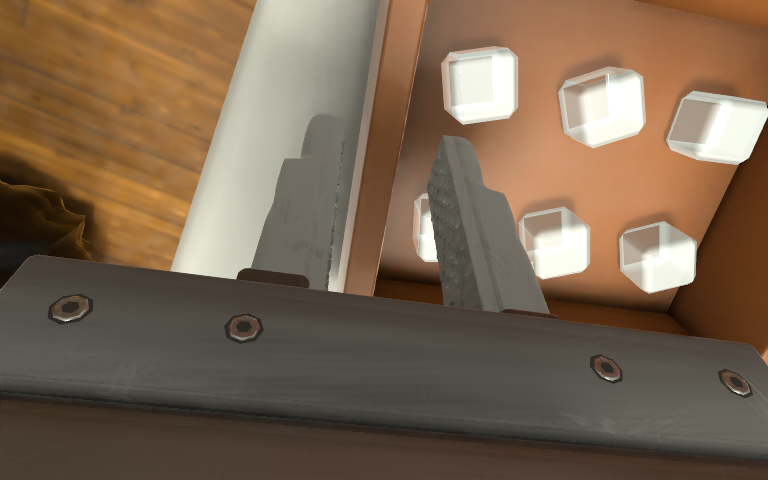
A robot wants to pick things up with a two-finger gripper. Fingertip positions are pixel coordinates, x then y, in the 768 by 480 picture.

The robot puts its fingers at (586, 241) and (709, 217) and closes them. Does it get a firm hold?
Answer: No

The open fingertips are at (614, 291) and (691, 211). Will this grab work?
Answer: Yes

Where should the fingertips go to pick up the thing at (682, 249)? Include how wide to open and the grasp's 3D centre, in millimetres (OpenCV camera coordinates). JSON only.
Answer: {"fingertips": [[602, 287], [693, 208]], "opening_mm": 58, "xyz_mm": [135, 5, 239]}

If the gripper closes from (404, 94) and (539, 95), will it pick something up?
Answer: Yes

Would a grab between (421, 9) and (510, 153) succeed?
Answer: Yes

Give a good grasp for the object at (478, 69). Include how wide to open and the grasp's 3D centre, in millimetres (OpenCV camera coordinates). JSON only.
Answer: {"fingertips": [[416, 88], [530, 78]], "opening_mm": 49, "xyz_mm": [39, -67, 200]}

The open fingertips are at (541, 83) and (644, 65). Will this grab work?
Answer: Yes

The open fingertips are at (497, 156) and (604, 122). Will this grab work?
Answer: No

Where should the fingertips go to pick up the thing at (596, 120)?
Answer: [[537, 121], [648, 86]]

